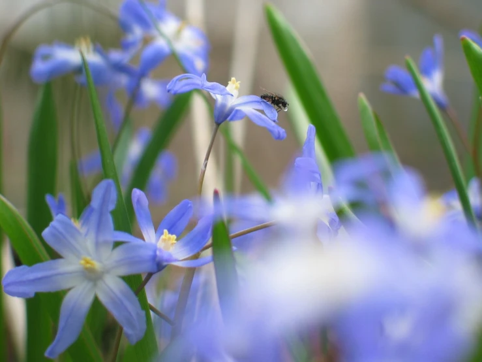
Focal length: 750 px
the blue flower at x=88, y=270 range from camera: 14 cm
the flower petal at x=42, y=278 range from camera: 14 cm
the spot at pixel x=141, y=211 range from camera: 15 cm
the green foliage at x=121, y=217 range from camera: 16 cm
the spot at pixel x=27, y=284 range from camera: 14 cm
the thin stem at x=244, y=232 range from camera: 15 cm
